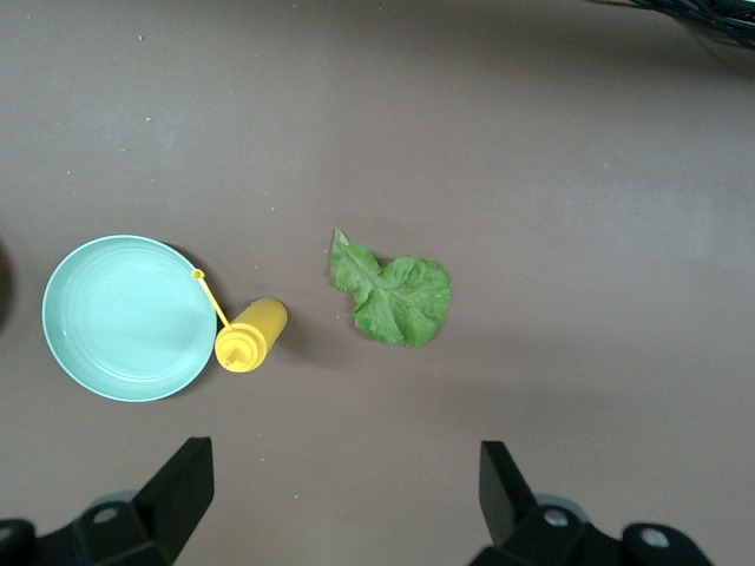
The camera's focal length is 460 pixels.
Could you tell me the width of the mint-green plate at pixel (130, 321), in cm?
18.8 centimetres
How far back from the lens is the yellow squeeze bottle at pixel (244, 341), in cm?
40.7 centimetres
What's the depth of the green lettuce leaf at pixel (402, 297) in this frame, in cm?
55.7 centimetres
